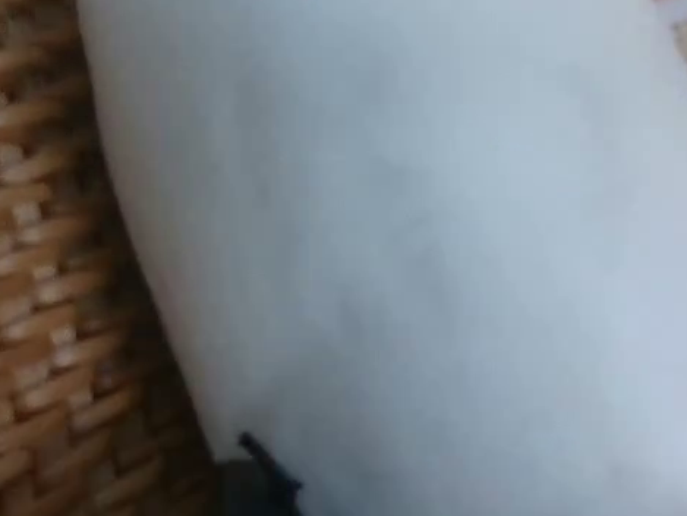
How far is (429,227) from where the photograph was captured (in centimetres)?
11.0

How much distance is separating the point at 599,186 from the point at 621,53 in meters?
0.014

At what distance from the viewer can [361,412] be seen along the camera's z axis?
0.111 m

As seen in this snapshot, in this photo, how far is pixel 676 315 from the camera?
109mm

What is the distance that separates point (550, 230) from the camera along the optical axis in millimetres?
109

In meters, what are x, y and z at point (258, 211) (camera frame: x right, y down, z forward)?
(-0.007, -0.004, 0.115)

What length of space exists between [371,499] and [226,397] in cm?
1.6

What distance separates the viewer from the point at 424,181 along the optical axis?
110 mm

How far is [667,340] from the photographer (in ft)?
0.355

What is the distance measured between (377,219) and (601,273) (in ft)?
0.058

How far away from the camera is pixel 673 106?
120mm

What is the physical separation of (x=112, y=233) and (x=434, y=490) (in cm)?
4.2

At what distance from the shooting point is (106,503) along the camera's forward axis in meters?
0.121

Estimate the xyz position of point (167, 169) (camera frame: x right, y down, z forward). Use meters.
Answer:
(-0.016, -0.008, 0.119)

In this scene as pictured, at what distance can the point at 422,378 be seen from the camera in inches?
4.29

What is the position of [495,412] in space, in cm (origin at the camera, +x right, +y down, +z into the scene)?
(1.2, 1.2, 10.7)
